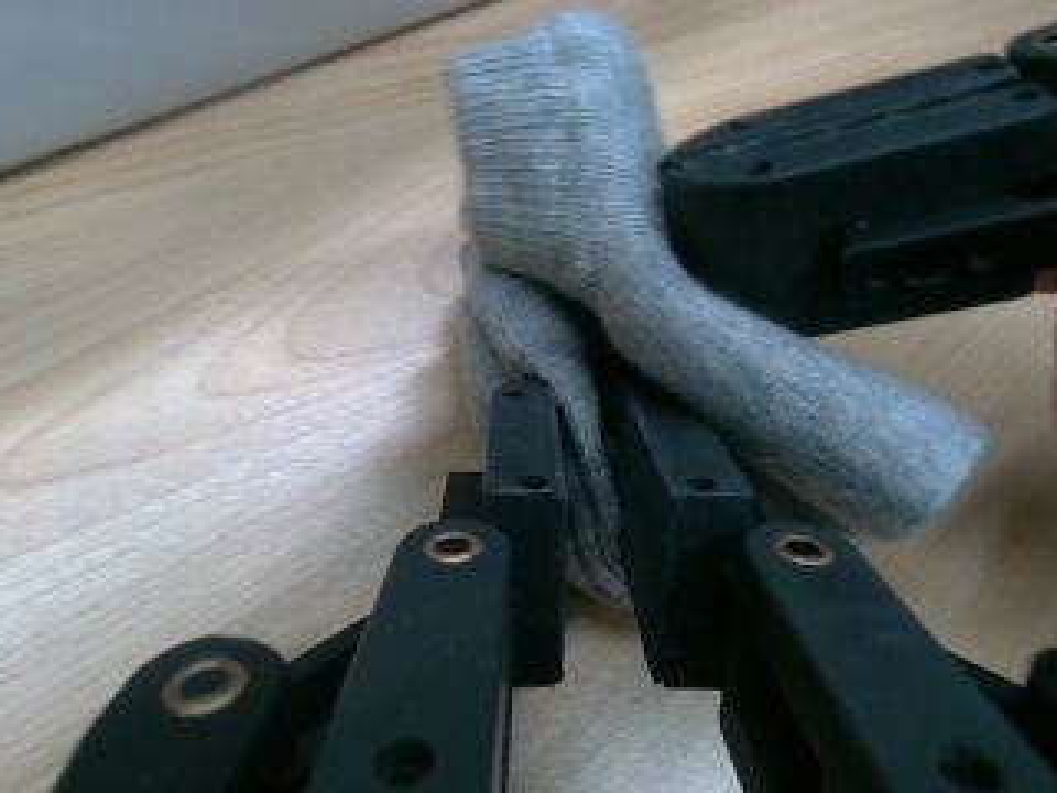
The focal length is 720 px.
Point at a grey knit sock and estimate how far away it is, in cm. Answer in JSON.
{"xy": [857, 444], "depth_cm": 6.9}
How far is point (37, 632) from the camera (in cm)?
8.9
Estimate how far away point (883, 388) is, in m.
0.070
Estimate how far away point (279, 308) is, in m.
0.125
